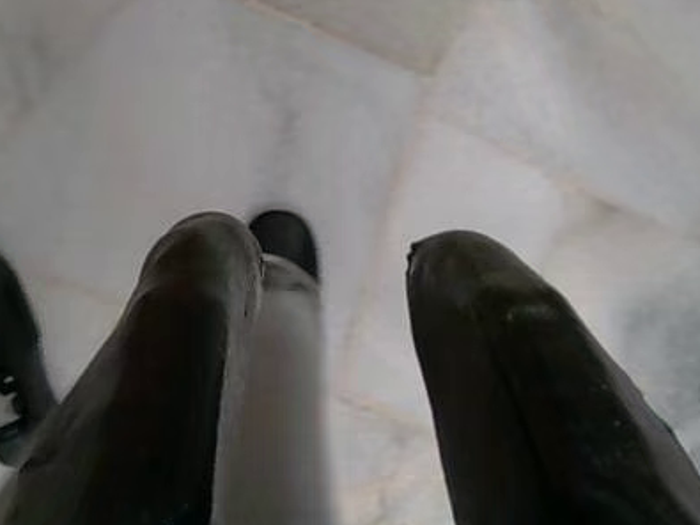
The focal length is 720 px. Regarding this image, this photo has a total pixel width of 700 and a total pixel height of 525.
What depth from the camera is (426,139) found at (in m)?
0.626

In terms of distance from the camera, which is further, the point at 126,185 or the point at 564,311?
the point at 126,185

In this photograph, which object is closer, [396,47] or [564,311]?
[564,311]

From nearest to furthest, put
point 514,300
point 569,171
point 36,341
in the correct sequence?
1. point 514,300
2. point 36,341
3. point 569,171

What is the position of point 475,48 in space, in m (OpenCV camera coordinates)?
(0.109, -0.188, 0.620)

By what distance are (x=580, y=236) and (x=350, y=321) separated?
0.221 meters

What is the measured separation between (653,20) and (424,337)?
0.638 m

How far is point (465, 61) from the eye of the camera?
24.45 inches

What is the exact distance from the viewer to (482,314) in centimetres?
7.4

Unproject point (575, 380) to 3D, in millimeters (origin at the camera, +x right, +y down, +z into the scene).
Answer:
(20, 10, 65)

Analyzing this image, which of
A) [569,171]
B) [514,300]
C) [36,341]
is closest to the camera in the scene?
[514,300]

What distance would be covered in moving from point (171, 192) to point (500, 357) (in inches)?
22.65

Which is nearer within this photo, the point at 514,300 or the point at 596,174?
the point at 514,300

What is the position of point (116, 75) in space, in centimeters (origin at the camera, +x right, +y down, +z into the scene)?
(-20.6, -16.3, 59.8)

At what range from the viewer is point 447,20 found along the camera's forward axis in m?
0.615

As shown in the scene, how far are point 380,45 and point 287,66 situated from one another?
83mm

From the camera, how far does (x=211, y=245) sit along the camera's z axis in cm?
8.1

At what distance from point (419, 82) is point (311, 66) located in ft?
0.315

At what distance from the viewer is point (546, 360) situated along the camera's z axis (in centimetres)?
6.7

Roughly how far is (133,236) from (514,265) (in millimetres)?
571

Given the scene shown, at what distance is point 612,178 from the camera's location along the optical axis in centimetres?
64.9

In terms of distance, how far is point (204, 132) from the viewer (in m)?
0.610

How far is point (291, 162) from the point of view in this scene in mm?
619
